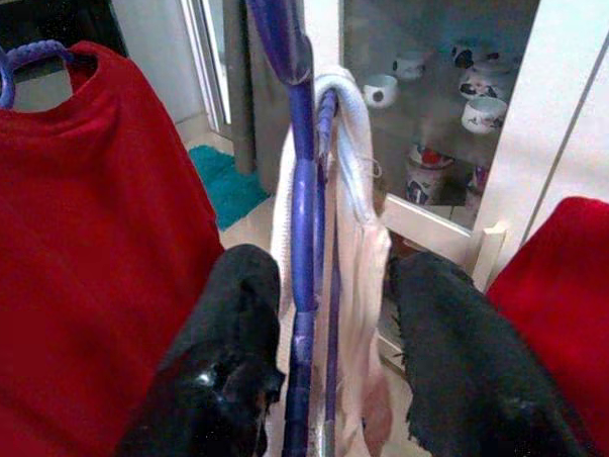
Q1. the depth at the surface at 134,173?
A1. ~28.1 cm

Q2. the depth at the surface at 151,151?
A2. ~29.3 cm

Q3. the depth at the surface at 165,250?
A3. ~30.8 cm

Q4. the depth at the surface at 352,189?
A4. ~15.7 cm

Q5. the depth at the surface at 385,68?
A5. ~62.0 cm

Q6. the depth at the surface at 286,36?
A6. ~6.7 cm

